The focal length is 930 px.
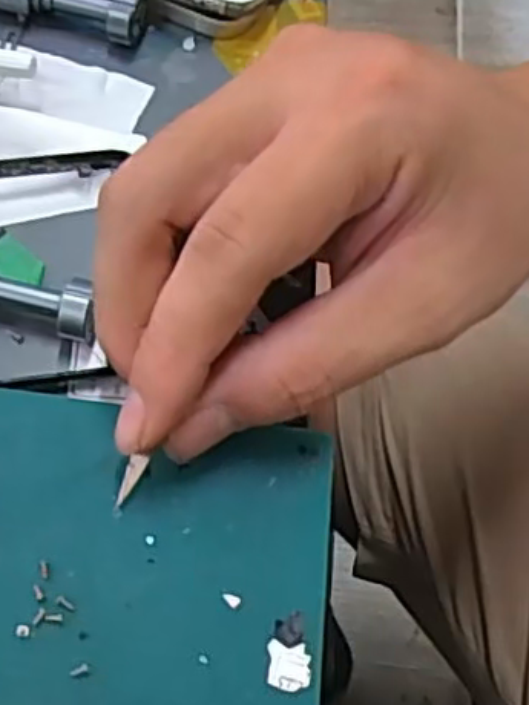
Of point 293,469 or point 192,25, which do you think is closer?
point 293,469

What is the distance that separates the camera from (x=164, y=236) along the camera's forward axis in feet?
0.709

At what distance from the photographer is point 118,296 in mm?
216

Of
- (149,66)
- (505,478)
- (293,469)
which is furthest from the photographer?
(505,478)

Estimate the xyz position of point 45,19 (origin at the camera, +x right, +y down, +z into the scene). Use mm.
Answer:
(-78, -118, 323)

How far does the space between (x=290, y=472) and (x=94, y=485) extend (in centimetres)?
4.9

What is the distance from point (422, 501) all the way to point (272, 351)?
322mm

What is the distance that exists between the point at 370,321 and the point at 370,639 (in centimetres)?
80.3

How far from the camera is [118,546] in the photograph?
221 mm

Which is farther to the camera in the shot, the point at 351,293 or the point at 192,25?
the point at 192,25

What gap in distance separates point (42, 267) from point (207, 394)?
0.087 meters

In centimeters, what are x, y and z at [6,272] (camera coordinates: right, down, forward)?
(-7.8, -2.4, 27.4)

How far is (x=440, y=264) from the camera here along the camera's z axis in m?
0.225

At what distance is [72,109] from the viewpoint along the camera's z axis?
309 mm

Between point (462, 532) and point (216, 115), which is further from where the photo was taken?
point (462, 532)

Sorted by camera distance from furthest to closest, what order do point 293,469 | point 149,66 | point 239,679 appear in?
point 149,66 > point 293,469 > point 239,679

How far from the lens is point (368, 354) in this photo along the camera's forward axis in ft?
0.731

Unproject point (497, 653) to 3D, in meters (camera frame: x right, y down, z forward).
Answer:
(0.123, 0.162, 0.514)

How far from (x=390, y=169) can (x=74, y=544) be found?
0.114 metres

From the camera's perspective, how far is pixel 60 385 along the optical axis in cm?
25.5

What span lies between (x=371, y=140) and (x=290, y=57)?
0.108ft

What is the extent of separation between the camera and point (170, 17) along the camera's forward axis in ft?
1.083

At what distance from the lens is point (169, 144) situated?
0.704ft
